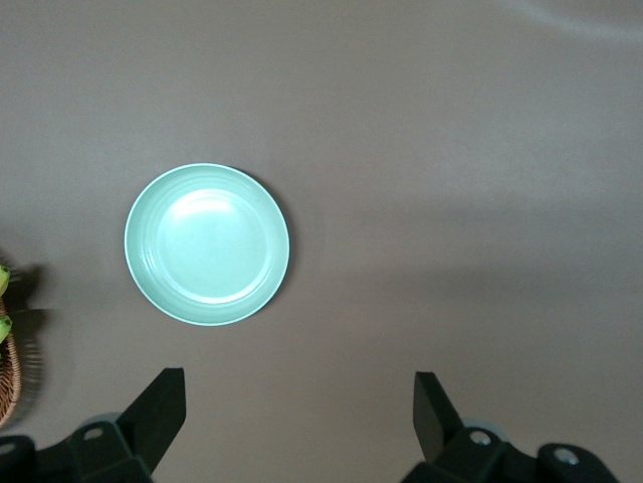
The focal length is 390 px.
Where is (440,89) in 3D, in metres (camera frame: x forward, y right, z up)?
(0.474, 0.142, 0.192)

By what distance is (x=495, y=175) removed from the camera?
49.1 centimetres

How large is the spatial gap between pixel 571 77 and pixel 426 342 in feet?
1.244

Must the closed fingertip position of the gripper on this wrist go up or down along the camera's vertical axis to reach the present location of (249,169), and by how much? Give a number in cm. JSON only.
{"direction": "up", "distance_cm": 15.7}

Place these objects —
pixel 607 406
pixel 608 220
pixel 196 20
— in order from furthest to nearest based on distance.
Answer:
pixel 607 406 → pixel 608 220 → pixel 196 20

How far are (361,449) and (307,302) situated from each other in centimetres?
22.6

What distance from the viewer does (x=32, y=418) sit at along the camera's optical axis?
0.523m

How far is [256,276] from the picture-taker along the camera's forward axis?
0.494m

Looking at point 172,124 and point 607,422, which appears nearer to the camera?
point 172,124

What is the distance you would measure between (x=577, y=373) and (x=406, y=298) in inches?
10.49

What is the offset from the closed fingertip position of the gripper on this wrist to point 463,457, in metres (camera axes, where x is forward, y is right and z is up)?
(-0.068, 0.045, 0.009)

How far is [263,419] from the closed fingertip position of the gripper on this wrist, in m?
0.414

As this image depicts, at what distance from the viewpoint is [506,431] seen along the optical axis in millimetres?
545

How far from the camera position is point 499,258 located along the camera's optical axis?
0.507 metres

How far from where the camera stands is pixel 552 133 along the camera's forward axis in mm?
485

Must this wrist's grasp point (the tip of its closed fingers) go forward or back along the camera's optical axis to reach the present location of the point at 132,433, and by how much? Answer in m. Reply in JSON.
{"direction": "back", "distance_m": 0.051}

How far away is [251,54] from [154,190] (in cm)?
20.0

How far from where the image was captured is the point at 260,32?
0.460 metres

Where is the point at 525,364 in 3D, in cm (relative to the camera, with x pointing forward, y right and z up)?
(53.1, 27.6, -16.3)

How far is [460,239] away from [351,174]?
0.165m

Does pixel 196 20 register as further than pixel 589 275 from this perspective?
No

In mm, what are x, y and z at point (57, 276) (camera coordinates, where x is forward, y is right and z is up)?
(497, -343, -39)

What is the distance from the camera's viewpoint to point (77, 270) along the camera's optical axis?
1.628 feet

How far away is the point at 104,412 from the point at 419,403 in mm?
535

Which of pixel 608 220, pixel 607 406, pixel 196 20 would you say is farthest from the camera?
pixel 607 406

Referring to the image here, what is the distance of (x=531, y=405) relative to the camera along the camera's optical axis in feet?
1.772

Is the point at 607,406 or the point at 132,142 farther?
the point at 607,406
